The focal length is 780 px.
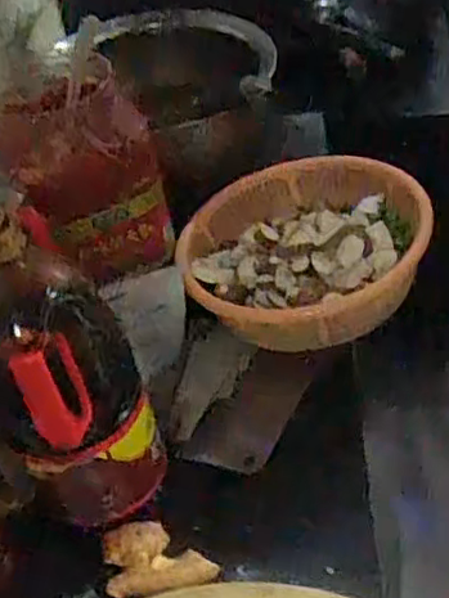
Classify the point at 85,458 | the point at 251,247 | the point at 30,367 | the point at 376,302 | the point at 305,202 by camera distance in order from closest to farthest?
1. the point at 30,367
2. the point at 85,458
3. the point at 376,302
4. the point at 251,247
5. the point at 305,202

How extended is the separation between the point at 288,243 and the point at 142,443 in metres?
0.23

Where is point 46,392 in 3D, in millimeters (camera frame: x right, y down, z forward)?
(-118, 64, 541)

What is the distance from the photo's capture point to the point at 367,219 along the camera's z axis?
790 mm

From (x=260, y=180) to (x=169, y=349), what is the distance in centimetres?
23.8

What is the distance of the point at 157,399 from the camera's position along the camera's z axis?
71.4 centimetres

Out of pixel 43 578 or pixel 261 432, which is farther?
pixel 261 432

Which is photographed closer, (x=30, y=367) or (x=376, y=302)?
(x=30, y=367)

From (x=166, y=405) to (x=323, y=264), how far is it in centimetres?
19.1

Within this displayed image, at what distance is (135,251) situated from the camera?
73.8 centimetres

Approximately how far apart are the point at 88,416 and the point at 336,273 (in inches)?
10.33

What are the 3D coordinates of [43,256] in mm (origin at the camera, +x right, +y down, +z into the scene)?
(-121, -28, 547)

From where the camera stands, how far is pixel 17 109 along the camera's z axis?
2.352 feet

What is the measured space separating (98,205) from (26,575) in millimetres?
312

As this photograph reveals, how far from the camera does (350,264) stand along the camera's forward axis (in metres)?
0.70

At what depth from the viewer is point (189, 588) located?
1.907 feet

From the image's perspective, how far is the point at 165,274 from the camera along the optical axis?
0.73 metres

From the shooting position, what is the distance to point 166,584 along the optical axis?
0.60m

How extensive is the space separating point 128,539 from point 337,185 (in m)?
0.43

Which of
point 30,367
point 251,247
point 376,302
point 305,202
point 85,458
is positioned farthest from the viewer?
point 305,202

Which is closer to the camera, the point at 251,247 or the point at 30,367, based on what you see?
the point at 30,367

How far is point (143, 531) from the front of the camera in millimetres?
630

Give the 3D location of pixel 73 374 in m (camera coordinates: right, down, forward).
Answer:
(-0.102, 0.053, 0.550)
